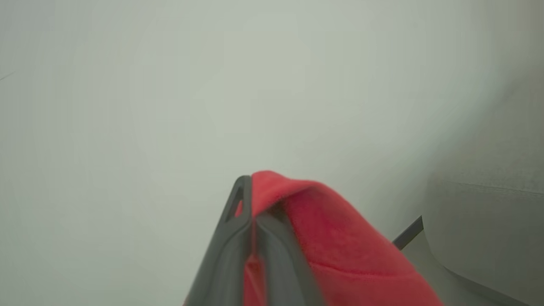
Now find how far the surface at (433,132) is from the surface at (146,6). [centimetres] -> roughly 87.6 cm
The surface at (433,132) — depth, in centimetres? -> Roughly 85.4 cm from the viewpoint.
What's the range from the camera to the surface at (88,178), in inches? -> Roughly 17.8 in.
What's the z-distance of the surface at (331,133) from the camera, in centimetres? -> About 68.2 cm.
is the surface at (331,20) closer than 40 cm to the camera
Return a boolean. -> False
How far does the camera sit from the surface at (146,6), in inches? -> It's roughly 18.5 in from the lens.
